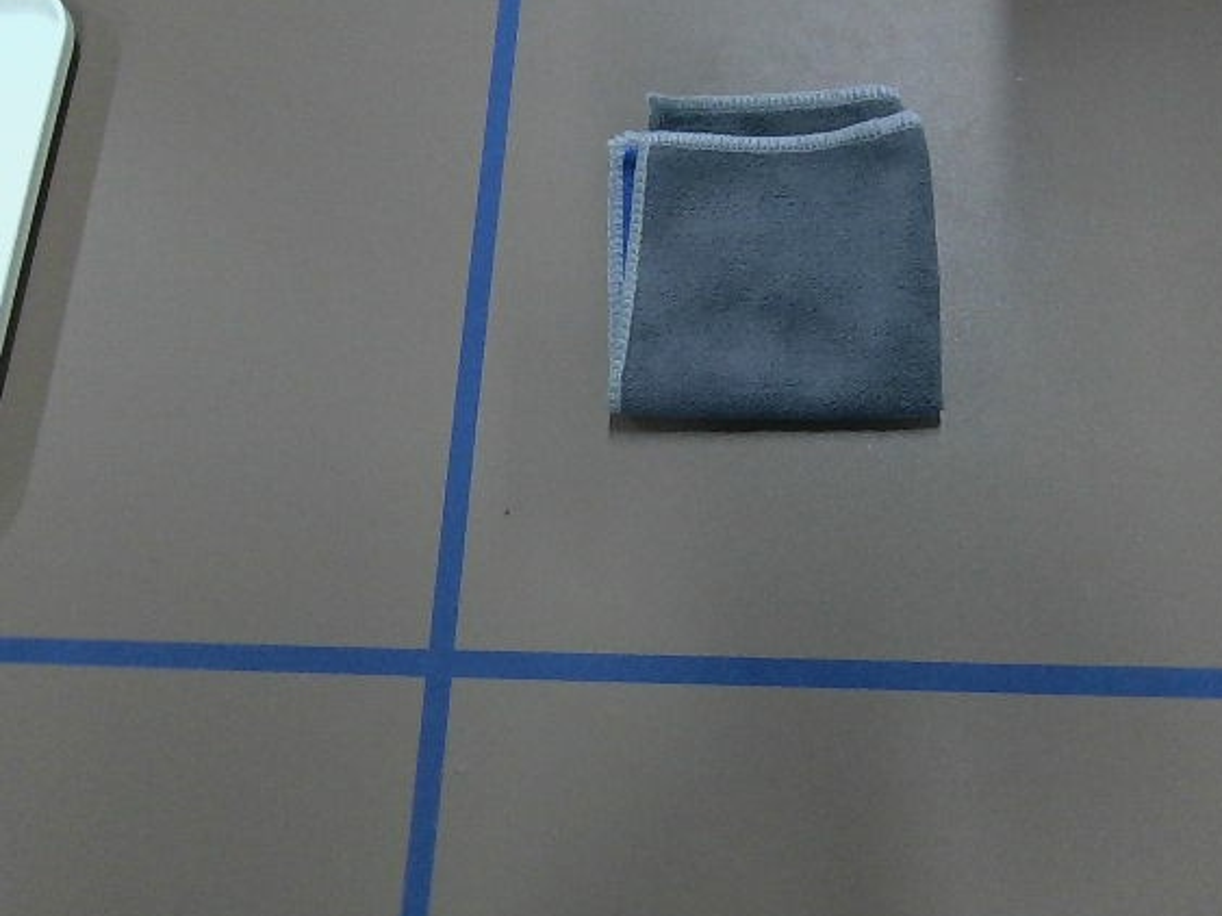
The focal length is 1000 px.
please estimate depth for the grey cloth
(Unit: mm) A rough figure will do.
387 mm
Compared to 200 mm, is the grey cloth wider?
no
